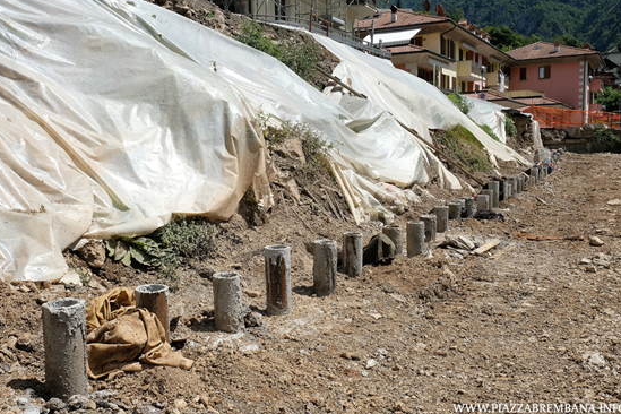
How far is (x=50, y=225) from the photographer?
4.00m

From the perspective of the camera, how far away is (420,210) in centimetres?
842

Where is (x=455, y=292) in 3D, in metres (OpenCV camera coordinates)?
(1.47, 0.87, 5.04)

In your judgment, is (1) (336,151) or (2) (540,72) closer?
(1) (336,151)

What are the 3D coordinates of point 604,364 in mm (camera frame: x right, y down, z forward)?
(2054, 1102, 3465)

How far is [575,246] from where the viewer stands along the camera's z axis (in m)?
6.78

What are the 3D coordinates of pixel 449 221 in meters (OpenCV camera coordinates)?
(2.28, 0.23, 8.12)

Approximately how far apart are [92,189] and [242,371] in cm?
239

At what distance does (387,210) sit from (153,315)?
16.7ft

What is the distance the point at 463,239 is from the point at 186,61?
432cm

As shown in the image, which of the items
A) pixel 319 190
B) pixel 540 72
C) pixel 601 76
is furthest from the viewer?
pixel 601 76

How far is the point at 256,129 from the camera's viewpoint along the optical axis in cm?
633

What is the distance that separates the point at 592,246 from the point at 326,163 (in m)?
3.87

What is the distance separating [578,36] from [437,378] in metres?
82.7

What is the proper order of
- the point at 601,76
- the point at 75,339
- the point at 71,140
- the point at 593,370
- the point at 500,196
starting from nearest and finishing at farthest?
the point at 75,339, the point at 593,370, the point at 71,140, the point at 500,196, the point at 601,76

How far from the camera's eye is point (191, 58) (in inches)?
293

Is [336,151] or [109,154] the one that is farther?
[336,151]

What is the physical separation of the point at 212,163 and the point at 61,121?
60.9 inches

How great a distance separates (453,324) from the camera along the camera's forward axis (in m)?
4.32

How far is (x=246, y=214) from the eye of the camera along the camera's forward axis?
19.9 feet

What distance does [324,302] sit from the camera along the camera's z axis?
182 inches

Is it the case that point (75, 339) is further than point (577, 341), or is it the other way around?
point (577, 341)

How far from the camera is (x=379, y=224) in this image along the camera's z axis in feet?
24.5
